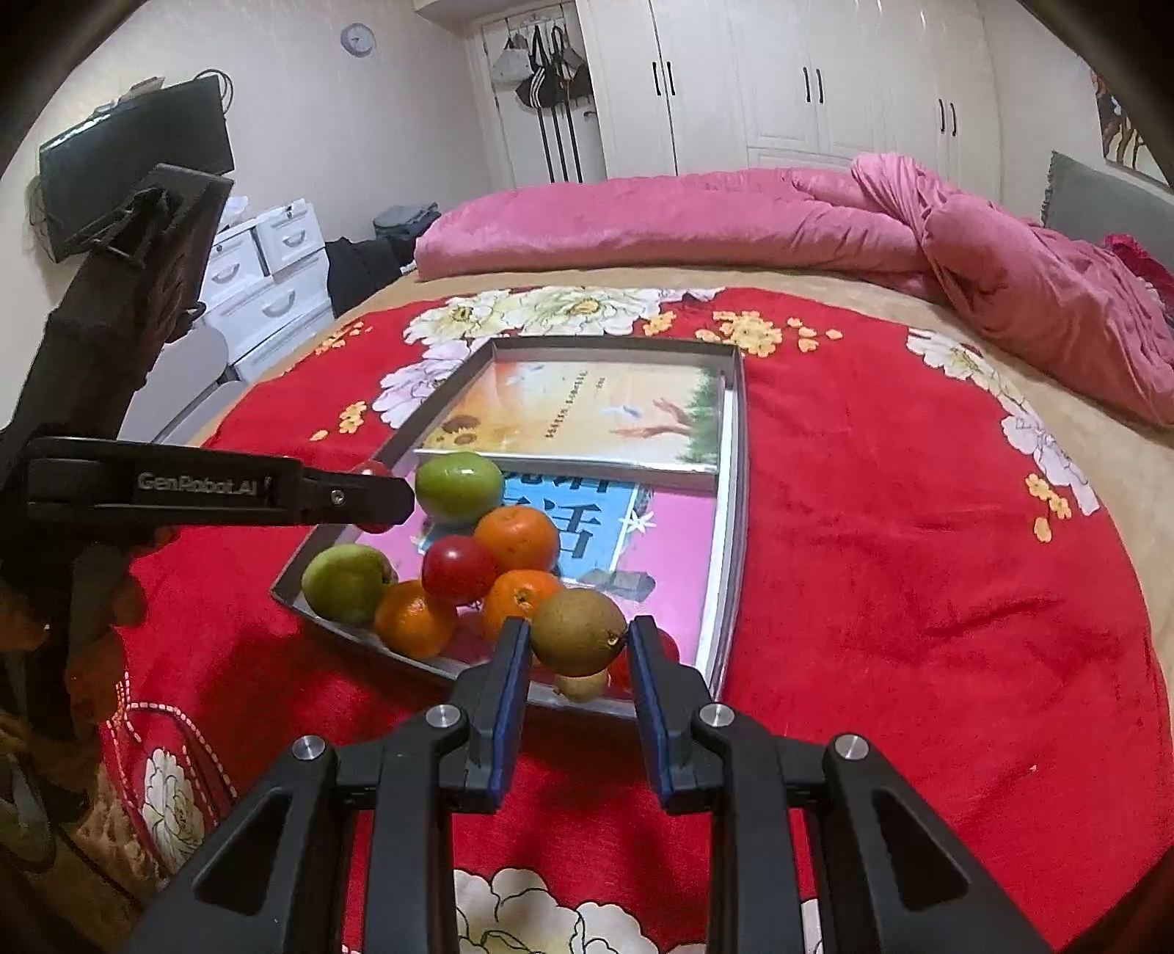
Q1. As the camera sees it, how much left or right, up or down, and forward or back does the metal tray at pixel (723,359) need to travel to get to the brownish-green round kiwi-like fruit at pixel (577,630)? [cm]
A1. left: 11.9, down: 15.7 and back: 23.3

Q2. how far and which way, in camera directions (left/right, up/down, forward/back), is the metal tray at pixel (723,359) from the small brownish-green round fruit at pixel (580,690)? [cm]
A2. right: 11.8, up: 19.5 and forward: 18.1

